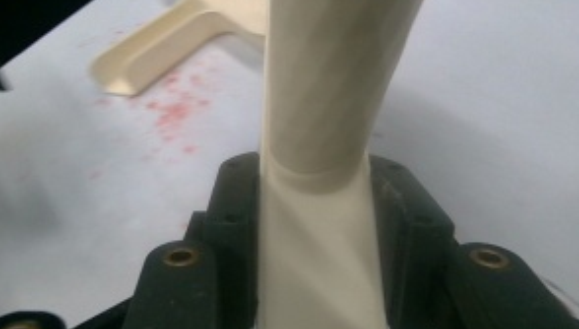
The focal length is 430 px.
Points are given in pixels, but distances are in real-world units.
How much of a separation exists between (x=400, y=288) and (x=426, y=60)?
6.24 inches

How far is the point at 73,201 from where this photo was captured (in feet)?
0.747

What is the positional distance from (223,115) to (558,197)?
0.518 feet

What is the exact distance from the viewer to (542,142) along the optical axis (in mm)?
172

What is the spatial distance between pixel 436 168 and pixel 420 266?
10.6 centimetres

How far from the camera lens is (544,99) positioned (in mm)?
183

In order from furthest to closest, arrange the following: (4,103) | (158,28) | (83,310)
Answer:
(4,103)
(158,28)
(83,310)

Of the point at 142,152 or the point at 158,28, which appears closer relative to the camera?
the point at 142,152

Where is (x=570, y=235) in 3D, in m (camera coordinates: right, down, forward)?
(0.097, 0.025, 0.149)

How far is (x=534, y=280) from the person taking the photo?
68mm

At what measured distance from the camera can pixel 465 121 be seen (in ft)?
0.615

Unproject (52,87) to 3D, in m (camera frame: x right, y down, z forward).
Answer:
(-0.168, -0.054, 0.297)

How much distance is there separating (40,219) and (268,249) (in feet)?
0.627

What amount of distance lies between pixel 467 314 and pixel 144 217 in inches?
6.79

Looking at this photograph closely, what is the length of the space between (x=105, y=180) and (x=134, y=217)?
37 millimetres

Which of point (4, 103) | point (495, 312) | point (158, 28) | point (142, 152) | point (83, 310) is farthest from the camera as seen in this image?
point (4, 103)

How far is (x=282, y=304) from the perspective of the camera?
0.083 m

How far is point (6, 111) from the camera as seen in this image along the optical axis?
0.297 metres

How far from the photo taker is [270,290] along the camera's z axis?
0.084 metres

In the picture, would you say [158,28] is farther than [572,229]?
Yes

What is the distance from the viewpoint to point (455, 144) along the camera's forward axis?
18.2 centimetres

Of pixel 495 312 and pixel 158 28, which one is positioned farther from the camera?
pixel 158 28

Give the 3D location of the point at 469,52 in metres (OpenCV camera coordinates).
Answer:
(0.086, -0.054, 0.209)
